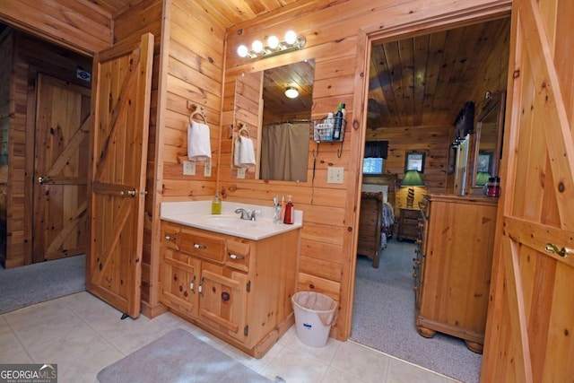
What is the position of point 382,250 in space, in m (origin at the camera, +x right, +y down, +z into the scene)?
(1.71, 1.06, 4.11)

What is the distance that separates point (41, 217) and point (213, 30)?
9.54 ft

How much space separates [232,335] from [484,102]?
310 cm

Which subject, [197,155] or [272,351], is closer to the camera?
[272,351]

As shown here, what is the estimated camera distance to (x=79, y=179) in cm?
299

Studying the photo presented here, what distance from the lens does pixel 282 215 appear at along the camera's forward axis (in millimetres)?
1800

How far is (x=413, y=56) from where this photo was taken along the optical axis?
2549mm

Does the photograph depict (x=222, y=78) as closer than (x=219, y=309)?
No

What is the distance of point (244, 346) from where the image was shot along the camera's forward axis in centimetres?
144

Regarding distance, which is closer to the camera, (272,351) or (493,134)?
(272,351)

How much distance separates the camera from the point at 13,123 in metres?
2.48

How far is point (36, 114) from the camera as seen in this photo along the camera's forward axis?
2.61m

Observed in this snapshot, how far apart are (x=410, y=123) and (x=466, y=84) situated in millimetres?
1865

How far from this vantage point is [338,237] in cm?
165

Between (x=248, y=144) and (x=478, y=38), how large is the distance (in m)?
2.38

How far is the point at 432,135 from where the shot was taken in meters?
4.95

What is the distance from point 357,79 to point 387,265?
2716mm

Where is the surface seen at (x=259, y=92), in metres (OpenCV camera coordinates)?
(-0.24, -0.88, 2.05)

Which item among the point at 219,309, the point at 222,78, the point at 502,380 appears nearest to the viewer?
the point at 502,380

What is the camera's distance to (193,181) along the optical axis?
2020 mm

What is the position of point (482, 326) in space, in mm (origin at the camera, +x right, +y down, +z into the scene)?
(1350, 931, 1586)

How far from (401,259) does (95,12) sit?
183 inches

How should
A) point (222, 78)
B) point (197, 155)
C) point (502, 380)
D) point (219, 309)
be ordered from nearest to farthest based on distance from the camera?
point (502, 380)
point (219, 309)
point (197, 155)
point (222, 78)
